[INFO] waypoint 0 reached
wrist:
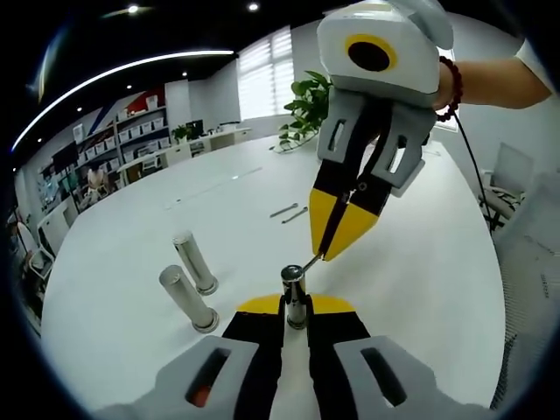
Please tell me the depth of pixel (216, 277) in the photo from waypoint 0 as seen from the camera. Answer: 0.178 meters
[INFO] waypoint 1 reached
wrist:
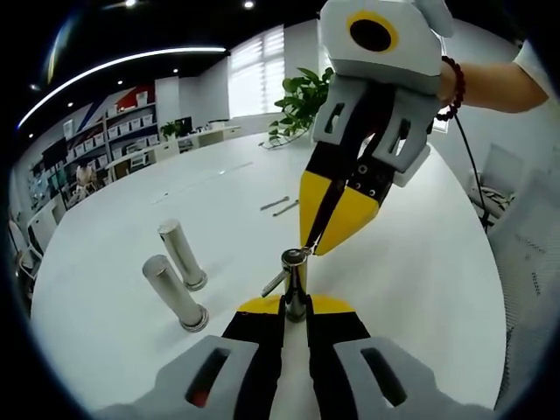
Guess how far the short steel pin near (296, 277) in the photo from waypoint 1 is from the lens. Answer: 0.099 meters
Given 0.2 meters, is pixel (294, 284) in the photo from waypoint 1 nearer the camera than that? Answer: yes
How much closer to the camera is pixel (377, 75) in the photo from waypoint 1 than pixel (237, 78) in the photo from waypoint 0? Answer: 3.259 meters
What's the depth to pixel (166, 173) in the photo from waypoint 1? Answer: 0.514 meters
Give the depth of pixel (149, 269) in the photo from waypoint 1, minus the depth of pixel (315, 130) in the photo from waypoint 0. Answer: -0.635 meters
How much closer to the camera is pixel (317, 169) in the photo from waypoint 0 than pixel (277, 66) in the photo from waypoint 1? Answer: 1.992 meters
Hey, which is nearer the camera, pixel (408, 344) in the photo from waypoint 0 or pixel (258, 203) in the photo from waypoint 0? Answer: pixel (408, 344) in the photo from waypoint 0
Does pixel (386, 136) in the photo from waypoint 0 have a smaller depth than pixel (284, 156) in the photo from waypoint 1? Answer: yes
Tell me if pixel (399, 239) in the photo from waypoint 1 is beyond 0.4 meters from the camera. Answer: no
